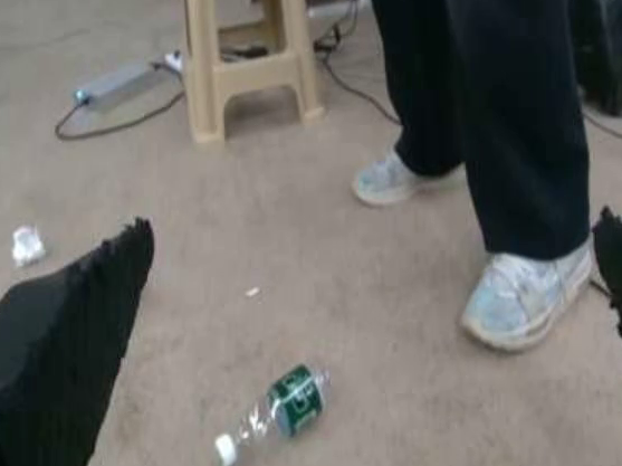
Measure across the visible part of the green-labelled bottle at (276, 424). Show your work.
Real size ≈ 6.6 cm
Edge pixels: (257, 402), (288, 437)
Apparent size = √((288 - 257)² + (437 - 402)²) = 47 px
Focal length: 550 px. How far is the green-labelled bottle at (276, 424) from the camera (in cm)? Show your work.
Depth = focal length · real size / apparent size = 550 · 6.6 / 47 = 77.2 cm
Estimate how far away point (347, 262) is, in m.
1.068
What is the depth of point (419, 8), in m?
1.017
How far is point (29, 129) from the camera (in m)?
1.690
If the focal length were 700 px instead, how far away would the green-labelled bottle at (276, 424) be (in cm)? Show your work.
Depth = focal length · real size / apparent size = 700 · 6.6 / 47 = 98.3 cm
